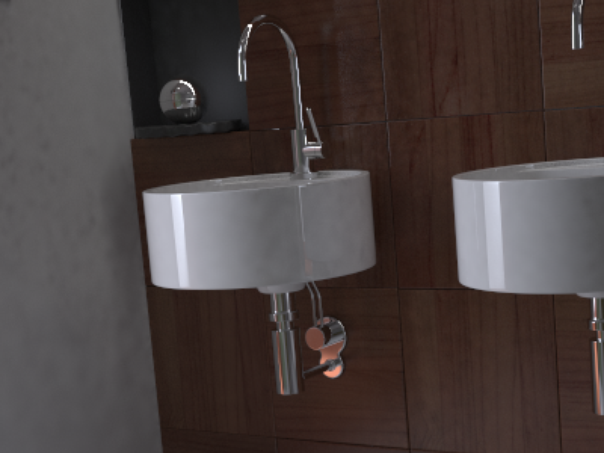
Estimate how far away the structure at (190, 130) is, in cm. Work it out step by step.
Edge pixels: (134, 133), (245, 124)
True span ≈ 23.0 cm
Span in pixels = sqrt((245 - 134)^2 + (133 - 124)^2) = 111 px
Focal length ≈ 1340 px
Distance = focal length * true span / span in pixels = 1340 * 23.0 / 111 = 277.7 cm
